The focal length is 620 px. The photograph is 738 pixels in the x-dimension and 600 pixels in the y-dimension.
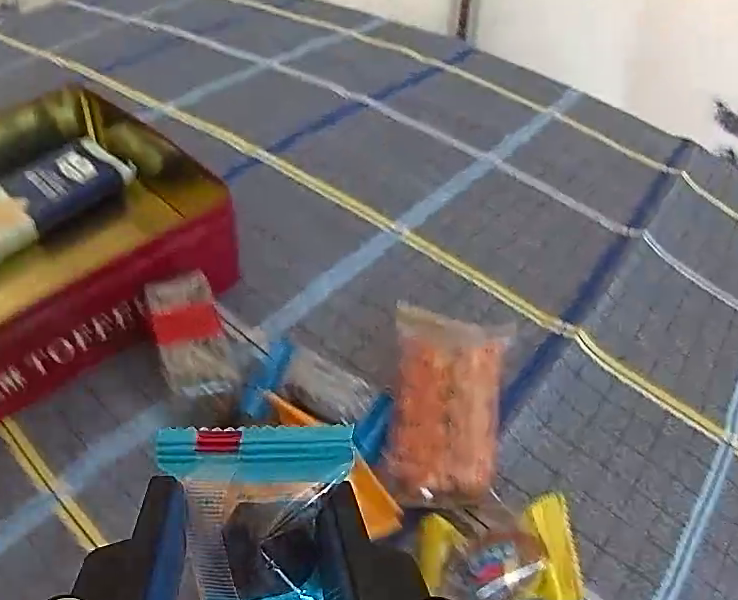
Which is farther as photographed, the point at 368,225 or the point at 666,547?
the point at 368,225

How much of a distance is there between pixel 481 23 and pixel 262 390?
2.016 ft

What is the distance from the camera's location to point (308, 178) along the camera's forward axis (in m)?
0.36

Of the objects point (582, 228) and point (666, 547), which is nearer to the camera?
point (666, 547)

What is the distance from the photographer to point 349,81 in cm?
46.8

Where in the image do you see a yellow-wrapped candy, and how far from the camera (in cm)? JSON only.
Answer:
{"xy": [505, 550], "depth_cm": 19.1}

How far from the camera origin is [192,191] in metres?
0.31

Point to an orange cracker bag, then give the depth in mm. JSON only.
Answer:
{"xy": [450, 400], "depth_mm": 237}

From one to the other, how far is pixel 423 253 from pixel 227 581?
0.772 feet

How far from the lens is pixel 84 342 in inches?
9.37

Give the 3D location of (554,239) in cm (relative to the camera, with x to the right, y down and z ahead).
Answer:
(10.9, -3.6, 34.8)

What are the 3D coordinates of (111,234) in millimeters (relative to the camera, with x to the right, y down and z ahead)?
(-140, -37, 316)

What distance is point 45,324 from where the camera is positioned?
8.52 inches

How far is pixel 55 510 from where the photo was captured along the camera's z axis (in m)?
0.20

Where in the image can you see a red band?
(181,329)

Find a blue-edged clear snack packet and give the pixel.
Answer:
(257, 510)

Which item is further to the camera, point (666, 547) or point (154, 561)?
point (666, 547)

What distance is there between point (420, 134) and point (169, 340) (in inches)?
10.17

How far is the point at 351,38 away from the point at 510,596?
49.2cm

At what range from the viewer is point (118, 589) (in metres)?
0.08

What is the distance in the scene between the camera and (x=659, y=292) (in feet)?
1.07
